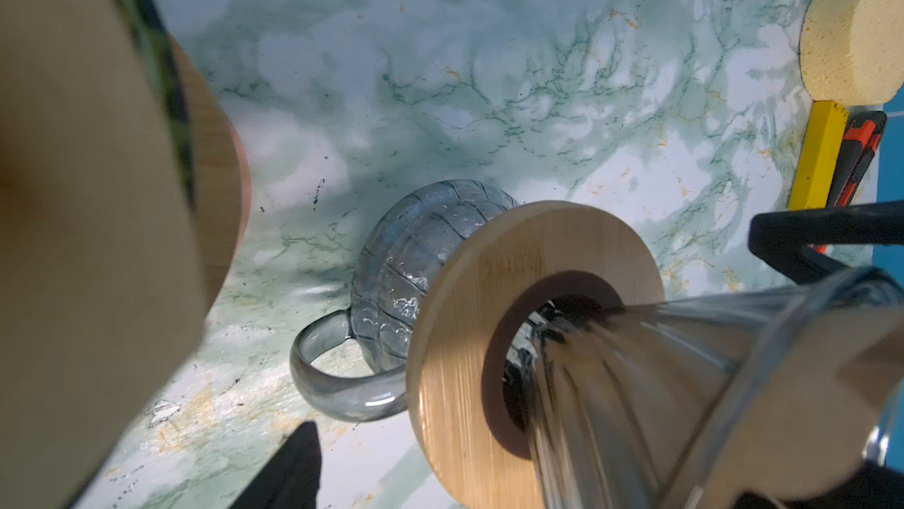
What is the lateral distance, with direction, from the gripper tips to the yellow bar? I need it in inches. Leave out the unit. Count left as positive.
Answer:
-12.7
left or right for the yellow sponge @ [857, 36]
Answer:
right
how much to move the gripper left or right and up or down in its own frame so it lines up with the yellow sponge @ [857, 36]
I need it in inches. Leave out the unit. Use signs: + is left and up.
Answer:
[-12.5, 1.9]
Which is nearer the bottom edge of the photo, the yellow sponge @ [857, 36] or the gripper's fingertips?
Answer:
the gripper's fingertips
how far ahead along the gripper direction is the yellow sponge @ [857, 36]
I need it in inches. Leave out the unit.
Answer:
10.9
